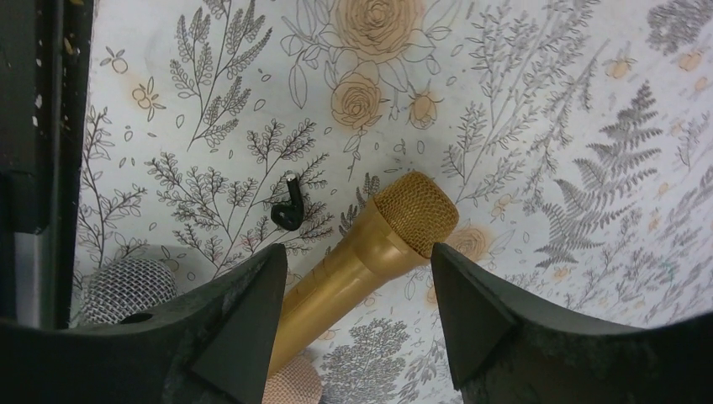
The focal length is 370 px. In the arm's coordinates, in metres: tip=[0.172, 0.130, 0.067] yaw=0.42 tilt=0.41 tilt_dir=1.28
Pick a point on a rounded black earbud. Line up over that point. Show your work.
Rounded black earbud: pixel (286, 212)
Where the gripper would land: (325, 176)
Error right in the image ~ -0.024 m
Error up in the image ~ -0.015 m
Image right, in the arm's axes = (cos(yaw), sin(yaw)) = (cos(0.42), sin(0.42)) = (0.913, 0.408)
Image up, in the arm's axes = (-sin(yaw), cos(yaw)) = (-0.408, 0.913)
Move = error right * image right + error up * image up = -0.024 * (0.913, 0.408) + (-0.015) * (-0.408, 0.913) = (-0.016, -0.023) m
Goal = tip + move = (0.172, 0.130) + (-0.016, -0.023) = (0.156, 0.107) m
Distance to move = sqrt((-0.016)**2 + (-0.023)**2) = 0.028 m
Lined up before the move (within 0.02 m)? 0.028 >= 0.02, so no
